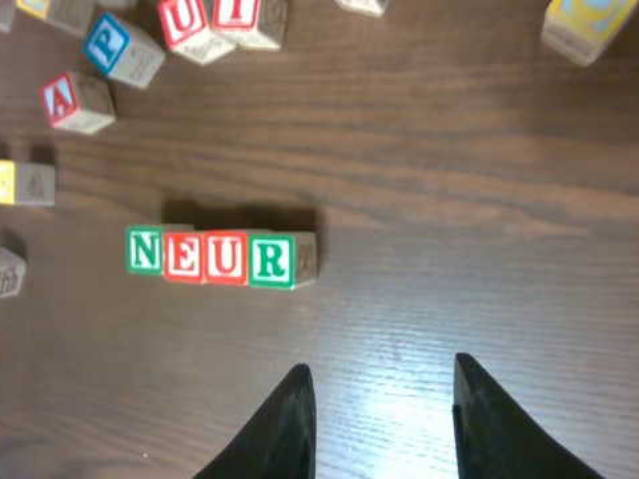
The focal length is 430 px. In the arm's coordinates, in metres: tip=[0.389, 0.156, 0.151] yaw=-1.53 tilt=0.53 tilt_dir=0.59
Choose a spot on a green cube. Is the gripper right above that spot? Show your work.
Green cube: pixel (284, 252)
Going straight down, the gripper lands at: (452, 304)
Error right in the image ≈ -0.089 m
Error up in the image ≈ 0.029 m
Image right, in the arm's axes = (cos(yaw), sin(yaw)) = (cos(-1.53), sin(-1.53)) = (0.041, -0.999)
Image up, in the arm's axes = (-sin(yaw), cos(yaw)) = (0.999, 0.041)
Move = error right · image right + error up · image up = -0.089 · (0.041, -0.999) + 0.029 · (0.999, 0.041) = (0.025, 0.090) m
Target = tip + move = (0.389, 0.156) + (0.025, 0.090) = (0.414, 0.246) m
Distance to move = √(0.025² + 0.090²) = 0.093 m
Lined up (within 0.02 m)? 0.093 ≥ 0.02, so no
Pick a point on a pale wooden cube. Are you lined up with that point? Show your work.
Pale wooden cube: pixel (76, 95)
Going straight down, the gripper lands at: (452, 304)
Error right in the image ≈ -0.242 m
Error up in the image ≈ 0.132 m
Image right, in the arm's axes = (cos(yaw), sin(yaw)) = (cos(-1.53), sin(-1.53)) = (0.041, -0.999)
Image up, in the arm's axes = (-sin(yaw), cos(yaw)) = (0.999, 0.041)
Move = error right · image right + error up · image up = -0.242 · (0.041, -0.999) + 0.132 · (0.999, 0.041) = (0.122, 0.247) m
Target = tip + move = (0.389, 0.156) + (0.122, 0.247) = (0.511, 0.403) m
Distance to move = √(0.122² + 0.247²) = 0.275 m
Lined up (within 0.02 m)? 0.275 ≥ 0.02, so no
